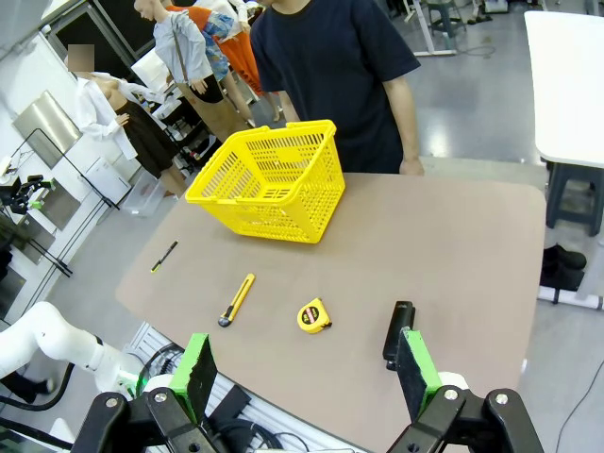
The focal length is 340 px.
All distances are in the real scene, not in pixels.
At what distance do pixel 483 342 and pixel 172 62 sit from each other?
2.298 metres

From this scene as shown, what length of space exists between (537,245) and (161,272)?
100.7 centimetres

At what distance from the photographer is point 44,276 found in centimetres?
328.4

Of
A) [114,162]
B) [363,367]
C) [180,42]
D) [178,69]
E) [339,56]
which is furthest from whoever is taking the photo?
[114,162]

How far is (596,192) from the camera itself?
1111mm

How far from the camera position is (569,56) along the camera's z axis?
2.723ft

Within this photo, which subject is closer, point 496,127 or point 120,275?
point 496,127

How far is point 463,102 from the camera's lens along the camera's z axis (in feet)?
7.560

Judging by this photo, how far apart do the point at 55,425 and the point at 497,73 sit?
362.5 centimetres

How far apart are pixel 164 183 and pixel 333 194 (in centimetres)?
221.6

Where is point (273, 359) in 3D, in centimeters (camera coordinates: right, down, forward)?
(-5.7, 24.9, 65.6)

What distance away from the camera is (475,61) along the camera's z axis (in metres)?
2.584

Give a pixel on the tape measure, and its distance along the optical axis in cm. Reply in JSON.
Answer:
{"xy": [313, 317], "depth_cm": 65.3}

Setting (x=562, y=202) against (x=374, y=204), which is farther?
(x=562, y=202)

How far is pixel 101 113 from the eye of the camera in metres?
2.142

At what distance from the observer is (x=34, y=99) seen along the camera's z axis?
2847 millimetres

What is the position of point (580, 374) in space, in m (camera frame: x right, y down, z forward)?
(1.134, 0.567, 0.974)

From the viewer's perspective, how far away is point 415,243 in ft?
2.229
